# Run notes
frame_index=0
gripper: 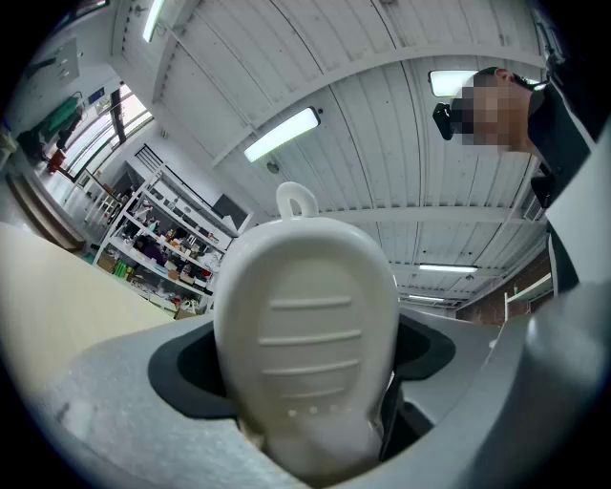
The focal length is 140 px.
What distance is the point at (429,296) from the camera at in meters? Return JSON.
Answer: {"answer_m": 3.50}
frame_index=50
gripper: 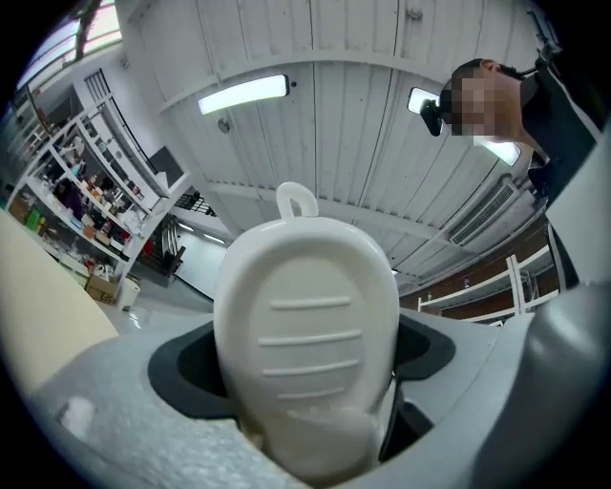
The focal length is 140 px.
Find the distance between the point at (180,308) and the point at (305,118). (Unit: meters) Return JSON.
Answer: {"answer_m": 4.50}
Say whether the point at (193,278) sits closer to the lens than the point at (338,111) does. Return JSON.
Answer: {"answer": false}
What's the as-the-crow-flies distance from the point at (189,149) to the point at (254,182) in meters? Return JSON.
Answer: {"answer_m": 1.49}
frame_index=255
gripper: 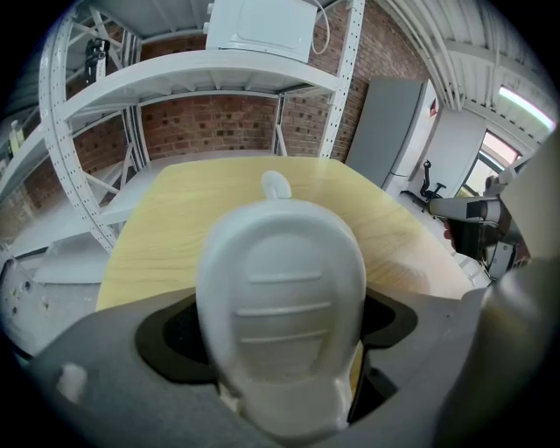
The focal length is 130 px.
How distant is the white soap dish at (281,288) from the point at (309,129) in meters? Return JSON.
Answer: {"answer_m": 1.23}
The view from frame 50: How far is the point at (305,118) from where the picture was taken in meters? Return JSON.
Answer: {"answer_m": 1.26}
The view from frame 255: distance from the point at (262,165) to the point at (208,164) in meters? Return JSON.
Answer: {"answer_m": 0.14}
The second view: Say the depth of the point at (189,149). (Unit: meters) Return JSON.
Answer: {"answer_m": 1.97}
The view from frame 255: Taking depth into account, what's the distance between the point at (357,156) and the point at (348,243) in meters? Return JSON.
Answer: {"answer_m": 1.38}
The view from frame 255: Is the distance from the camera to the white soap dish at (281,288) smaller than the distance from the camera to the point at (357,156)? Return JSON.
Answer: {"answer": true}
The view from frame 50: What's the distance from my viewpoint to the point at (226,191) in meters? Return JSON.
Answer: {"answer_m": 2.57}
